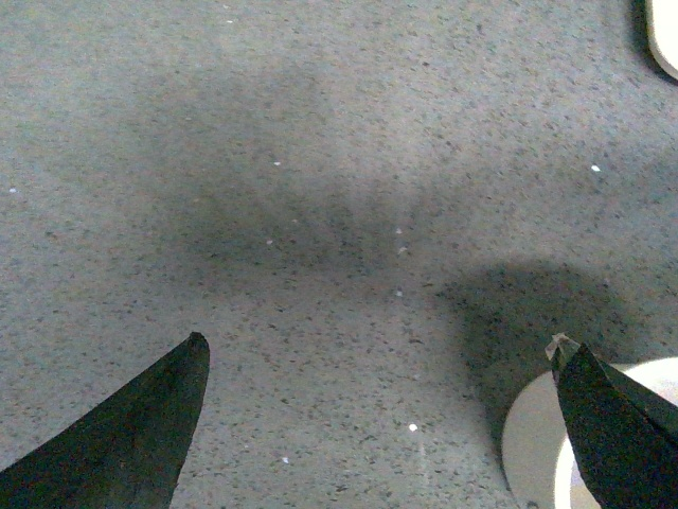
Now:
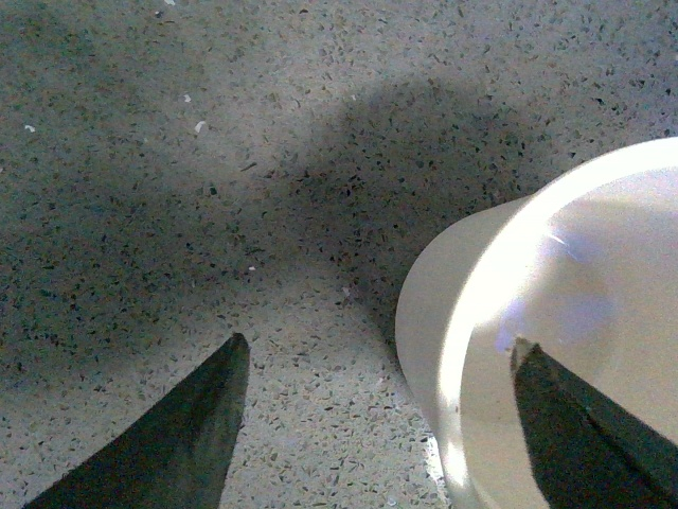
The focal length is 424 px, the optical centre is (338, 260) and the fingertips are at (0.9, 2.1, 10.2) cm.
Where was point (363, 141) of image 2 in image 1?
[509, 291]
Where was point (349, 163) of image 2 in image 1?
[495, 302]
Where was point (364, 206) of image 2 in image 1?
[499, 334]
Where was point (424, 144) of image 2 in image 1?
[551, 305]
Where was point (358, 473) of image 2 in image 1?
out of view
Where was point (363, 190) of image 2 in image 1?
[501, 323]
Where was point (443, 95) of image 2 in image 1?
[571, 276]
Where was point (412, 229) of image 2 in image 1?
[529, 361]
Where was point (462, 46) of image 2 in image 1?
[592, 246]
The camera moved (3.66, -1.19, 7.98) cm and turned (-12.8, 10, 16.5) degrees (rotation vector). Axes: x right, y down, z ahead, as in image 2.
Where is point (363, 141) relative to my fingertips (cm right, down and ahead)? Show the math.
Same point in image 1: (509, 291)
Lens distortion: small
Corrected for the turn = (509, 291) rotated by (12.8, -10, -16.5) degrees = (419, 160)
Disparity in x = 419 - 363 = 56 px
Pixels from centre = 419 - 338 = 81 px
Depth = (focal length * move right - pixels from centre * move ahead) / disparity = (424 * 3.66 - 81 * 7.98) / 56 = (1551.84 - 646.38) / 56 = 905.46 / 56 = 16.2 cm
Right of the camera = (x - centre x) * depth / focal length = (363 - 338) * 16.2 / 424 = 1.0 cm
Down from the camera = (y - centre y) * depth / focal length = (141 - 260) * 16.2 / 424 = -4.5 cm
From the fingertips = (right, down, depth) - fingertips = (1.0, -4.5, 16.2) - (0.9, 2.1, 10.2) = (0.1, -6.6, 6.0) cm
Between the fingers? no
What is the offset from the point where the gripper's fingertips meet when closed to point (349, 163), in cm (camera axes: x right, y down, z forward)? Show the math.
Same point in image 1: (495, 302)
Lens distortion: small
Corrected for the turn = (495, 302) rotated by (12.8, -10, -16.5) degrees = (409, 174)
Disparity in x = 409 - 349 = 60 px
Pixels from centre = 409 - 338 = 71 px
Depth = (focal length * move right - pixels from centre * move ahead) / disparity = (424 * 3.66 - 71 * 7.98) / 60 = (1551.84 - 566.58) / 60 = 985.26 / 60 = 16.4 cm
Right of the camera = (x - centre x) * depth / focal length = (349 - 338) * 16.4 / 424 = 0.4 cm
Down from the camera = (y - centre y) * depth / focal length = (163 - 260) * 16.4 / 424 = -3.8 cm
From the fingertips = (right, down, depth) - fingertips = (0.4, -3.8, 16.4) - (0.9, 2.1, 10.2) = (-0.5, -5.9, 6.2) cm
Between the fingers? no
